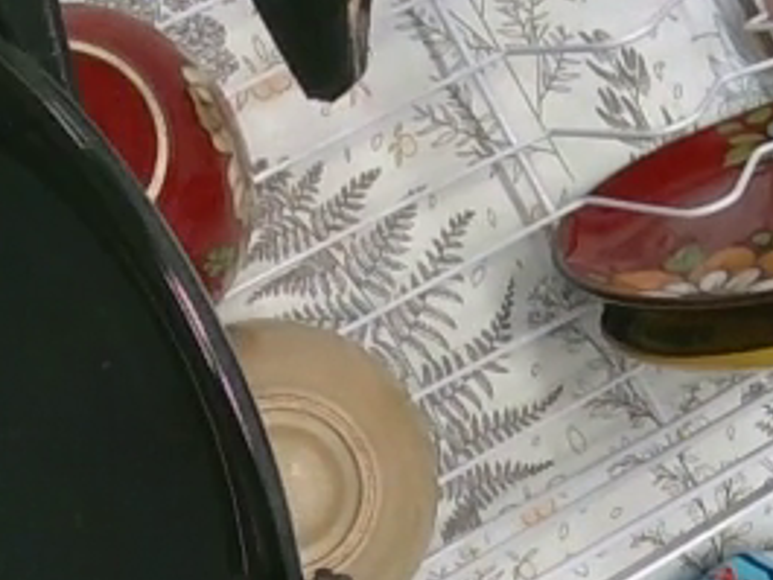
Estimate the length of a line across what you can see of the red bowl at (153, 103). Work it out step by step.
Real size: about 8.1 cm
Edges: (89, 7), (247, 239)
Size in pixels = sqrt((247 - 89)^2 + (239 - 7)^2) = 281 px
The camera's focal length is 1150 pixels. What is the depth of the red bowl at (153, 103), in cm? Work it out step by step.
Depth = focal length * real size / size in pixels = 1150 * 8.1 / 281 = 33.1 cm
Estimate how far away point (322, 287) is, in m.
0.411
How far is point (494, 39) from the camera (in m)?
0.424
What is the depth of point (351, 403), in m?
0.334
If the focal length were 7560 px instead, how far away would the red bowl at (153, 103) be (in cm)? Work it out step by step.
Depth = focal length * real size / size in pixels = 7560 * 8.1 / 281 = 217.9 cm
